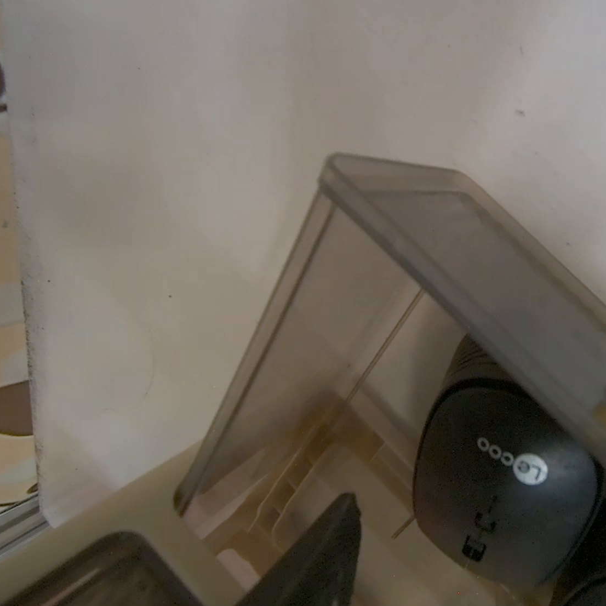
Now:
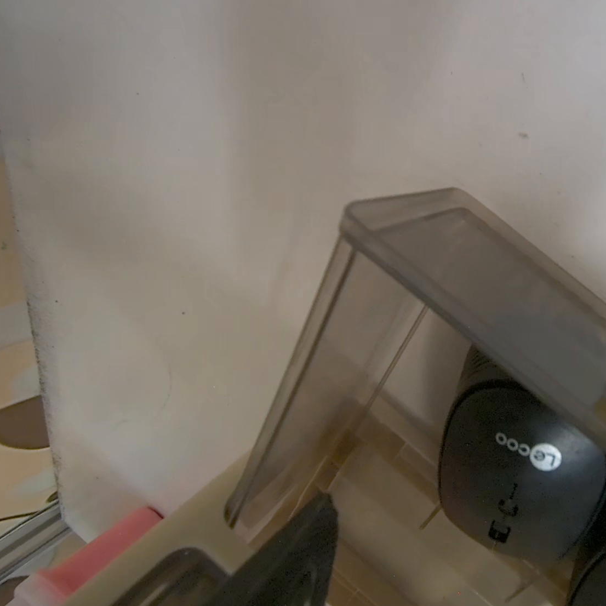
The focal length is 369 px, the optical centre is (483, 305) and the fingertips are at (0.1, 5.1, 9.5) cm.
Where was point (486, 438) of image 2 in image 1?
[467, 443]
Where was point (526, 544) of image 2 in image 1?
[502, 565]
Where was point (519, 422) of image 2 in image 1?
[504, 427]
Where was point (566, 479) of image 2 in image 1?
[551, 497]
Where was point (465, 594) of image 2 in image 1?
out of view
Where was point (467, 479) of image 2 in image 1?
[443, 487]
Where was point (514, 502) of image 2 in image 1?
[492, 517]
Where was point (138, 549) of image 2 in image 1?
[69, 528]
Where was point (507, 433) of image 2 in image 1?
[490, 438]
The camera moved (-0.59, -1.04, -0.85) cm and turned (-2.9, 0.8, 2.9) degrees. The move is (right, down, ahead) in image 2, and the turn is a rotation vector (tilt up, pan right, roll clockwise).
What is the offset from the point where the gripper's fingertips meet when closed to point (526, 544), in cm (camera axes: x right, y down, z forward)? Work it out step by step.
Match in image 1: (502, 565)
Lens distortion: small, but non-square pixels can throw off triangulation
Depth by eye ≈ 13.2 cm
Right of the camera ≈ 1.5 cm
Down from the camera ≈ 8.0 cm
From the fingertips = (right, down, depth) - fingertips = (1.5, 8.0, 13.2) - (0.1, 5.1, 9.5) = (1.4, 2.9, 3.7) cm
Would the fingertips close on that exact spot? no
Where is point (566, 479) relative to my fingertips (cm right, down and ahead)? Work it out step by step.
Match in image 1: (551, 497)
Lens distortion: small
Without the rotation = (551, 497) rotated by (2.9, -0.8, -2.9) degrees = (553, 470)
Parallax in x = 553 - 566 = -13 px
Pixels from centre = 553 - 483 = 70 px
Depth = (focal length * move right - pixels from centre * move ahead) / parallax = (369 * (-0.59) - 70 * (-0.85)) / (-13) = (-217.71 - (-59.5)) / (-13) = -158.21 / (-13) = 12.2 cm
Right of the camera ≈ 2.7 cm
Down from the camera ≈ 5.4 cm
From the fingertips = (right, down, depth) - fingertips = (2.7, 5.4, 12.2) - (0.1, 5.1, 9.5) = (2.6, 0.3, 2.7) cm
Would the fingertips close on that exact spot? no
